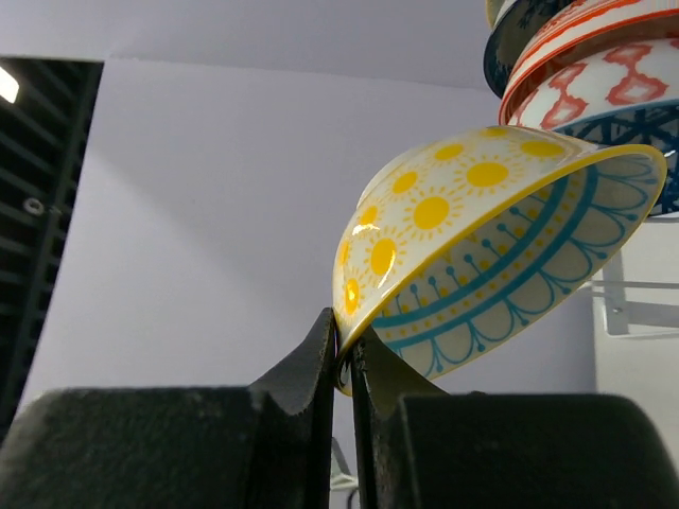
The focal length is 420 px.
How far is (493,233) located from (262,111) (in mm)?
707

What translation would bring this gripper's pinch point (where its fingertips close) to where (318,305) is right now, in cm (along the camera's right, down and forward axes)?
(-4.8, 5.9, 56.4)

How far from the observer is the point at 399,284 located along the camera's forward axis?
0.341ft

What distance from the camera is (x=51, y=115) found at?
8.229ft

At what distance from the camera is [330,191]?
29.96 inches

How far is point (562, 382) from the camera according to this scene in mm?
693

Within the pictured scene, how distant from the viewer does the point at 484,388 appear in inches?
27.12

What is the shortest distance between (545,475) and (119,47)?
38.08 inches

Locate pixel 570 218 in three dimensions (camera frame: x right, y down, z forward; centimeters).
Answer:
(8.8, -1.7, 16.4)

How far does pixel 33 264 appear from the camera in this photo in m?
2.434

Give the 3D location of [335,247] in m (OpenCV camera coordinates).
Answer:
(-0.021, -0.024, 0.737)

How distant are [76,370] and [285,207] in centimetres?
44.0

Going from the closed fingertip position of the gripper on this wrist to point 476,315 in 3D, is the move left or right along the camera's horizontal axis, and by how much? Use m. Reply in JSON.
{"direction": "right", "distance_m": 0.059}

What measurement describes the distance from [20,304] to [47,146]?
952 mm

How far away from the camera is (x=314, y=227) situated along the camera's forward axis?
2.443 ft

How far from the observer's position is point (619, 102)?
0.478 feet

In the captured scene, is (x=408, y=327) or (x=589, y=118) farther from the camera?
(x=408, y=327)

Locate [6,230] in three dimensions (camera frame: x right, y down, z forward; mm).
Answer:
(-1880, -168, 2272)

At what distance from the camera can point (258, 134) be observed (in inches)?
30.80

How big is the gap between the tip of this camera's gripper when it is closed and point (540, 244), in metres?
0.090

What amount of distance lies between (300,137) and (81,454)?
31.29 inches

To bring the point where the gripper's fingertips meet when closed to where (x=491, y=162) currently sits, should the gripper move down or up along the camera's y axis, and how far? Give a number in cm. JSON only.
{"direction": "up", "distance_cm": 4.4}

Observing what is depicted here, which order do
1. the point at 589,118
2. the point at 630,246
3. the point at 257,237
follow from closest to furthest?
the point at 589,118, the point at 630,246, the point at 257,237

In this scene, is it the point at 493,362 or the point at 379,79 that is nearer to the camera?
the point at 493,362

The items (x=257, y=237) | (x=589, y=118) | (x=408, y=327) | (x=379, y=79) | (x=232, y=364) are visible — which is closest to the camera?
(x=589, y=118)

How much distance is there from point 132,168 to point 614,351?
86.1 centimetres

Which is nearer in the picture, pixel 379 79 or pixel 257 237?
pixel 257 237
